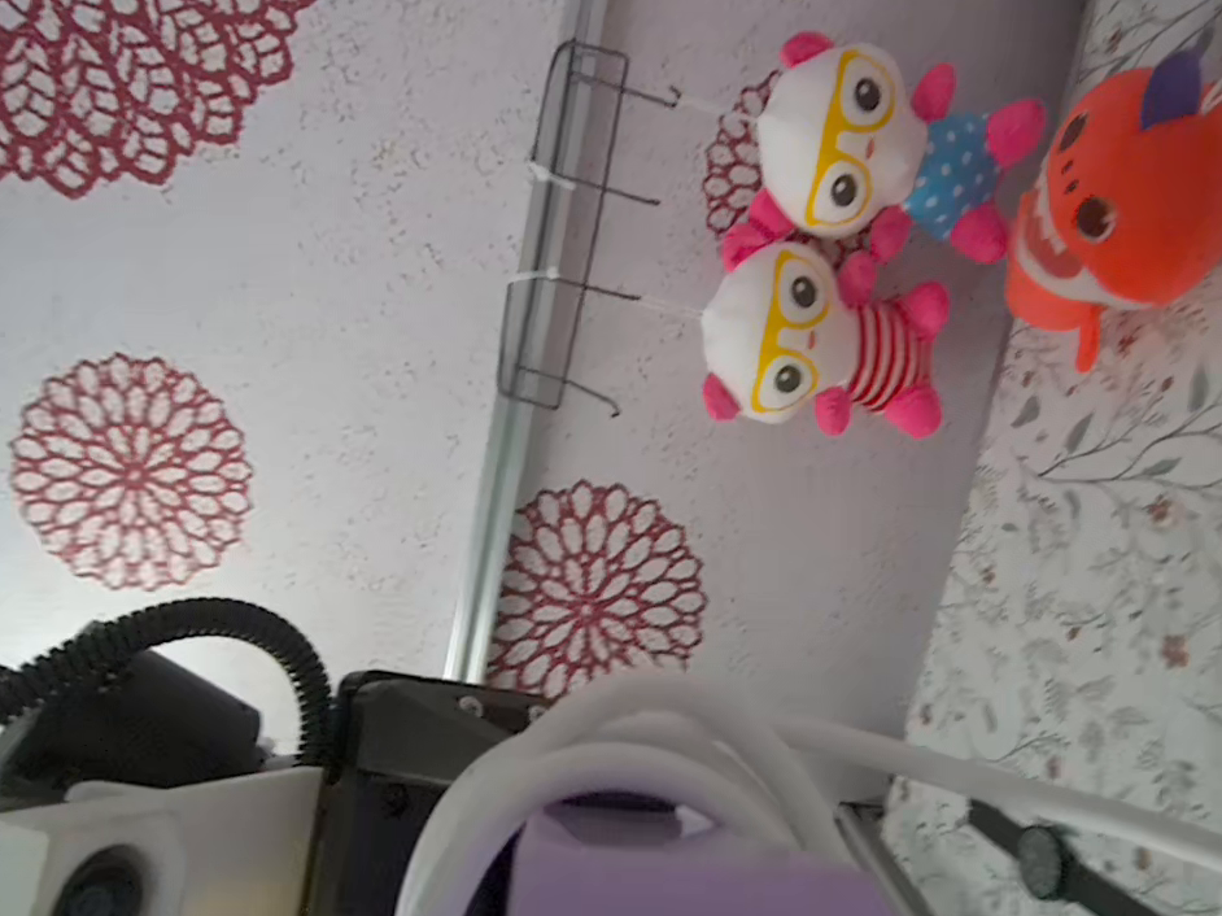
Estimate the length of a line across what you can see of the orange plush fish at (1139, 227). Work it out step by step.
True span ~ 10.5 cm
Endpoints: (1061, 129), (1188, 289)
Apparent span = sqrt((1188 - 1061)**2 + (289 - 129)**2) = 204 px
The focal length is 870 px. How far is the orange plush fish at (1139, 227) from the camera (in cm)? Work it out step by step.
Distance = focal length * true span / apparent span = 870 * 10.5 / 204 = 44.8 cm
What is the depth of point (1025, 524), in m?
0.612
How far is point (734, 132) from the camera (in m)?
0.680
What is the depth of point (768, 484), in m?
0.745
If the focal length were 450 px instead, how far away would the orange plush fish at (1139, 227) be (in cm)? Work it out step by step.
Distance = focal length * true span / apparent span = 450 * 10.5 / 204 = 23.2 cm
